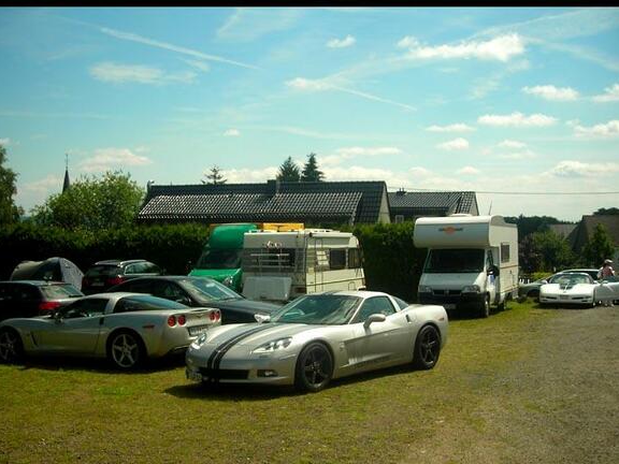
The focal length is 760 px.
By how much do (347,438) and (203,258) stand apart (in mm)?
16390

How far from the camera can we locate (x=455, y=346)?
15.6 meters

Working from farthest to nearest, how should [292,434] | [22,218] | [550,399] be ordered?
[22,218], [550,399], [292,434]

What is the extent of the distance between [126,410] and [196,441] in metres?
2.07

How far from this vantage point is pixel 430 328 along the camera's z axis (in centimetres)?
1248

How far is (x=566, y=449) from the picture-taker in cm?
702

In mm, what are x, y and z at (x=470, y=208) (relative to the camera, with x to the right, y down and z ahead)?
(13489, -1940, 63555)

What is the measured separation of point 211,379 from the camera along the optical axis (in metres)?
10.2

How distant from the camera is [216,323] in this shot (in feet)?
43.6

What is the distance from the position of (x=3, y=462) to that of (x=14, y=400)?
3.43m

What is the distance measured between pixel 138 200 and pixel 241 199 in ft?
42.2

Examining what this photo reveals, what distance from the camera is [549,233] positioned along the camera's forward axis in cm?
7753

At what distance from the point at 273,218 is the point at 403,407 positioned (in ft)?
128

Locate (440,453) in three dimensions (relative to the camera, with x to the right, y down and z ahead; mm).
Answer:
(1202, 2044, 6968)

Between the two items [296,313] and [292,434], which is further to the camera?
[296,313]

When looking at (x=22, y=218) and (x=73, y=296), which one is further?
(x=22, y=218)

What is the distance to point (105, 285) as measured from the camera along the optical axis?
2560 cm

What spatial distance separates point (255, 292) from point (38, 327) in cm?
772

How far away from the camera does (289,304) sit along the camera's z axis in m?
12.0

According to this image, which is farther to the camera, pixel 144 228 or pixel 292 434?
pixel 144 228

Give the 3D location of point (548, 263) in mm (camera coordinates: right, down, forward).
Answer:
(22647, 3003, 71759)

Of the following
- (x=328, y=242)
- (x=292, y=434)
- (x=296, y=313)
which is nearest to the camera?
(x=292, y=434)

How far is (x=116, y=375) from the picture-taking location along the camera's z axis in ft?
40.2
